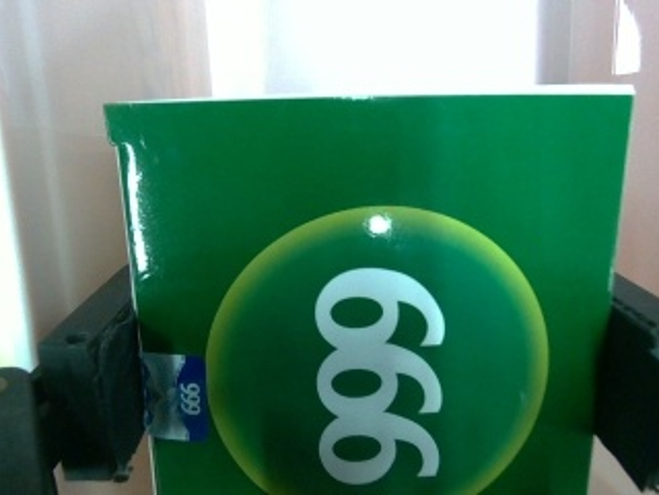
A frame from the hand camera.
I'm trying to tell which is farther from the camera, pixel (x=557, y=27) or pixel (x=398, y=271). pixel (x=557, y=27)
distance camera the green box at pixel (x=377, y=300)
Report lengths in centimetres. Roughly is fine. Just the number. 7
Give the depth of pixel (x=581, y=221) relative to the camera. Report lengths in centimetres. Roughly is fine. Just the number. 7
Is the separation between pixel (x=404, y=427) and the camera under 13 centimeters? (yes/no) Yes
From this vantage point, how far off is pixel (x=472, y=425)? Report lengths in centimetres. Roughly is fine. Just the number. 8
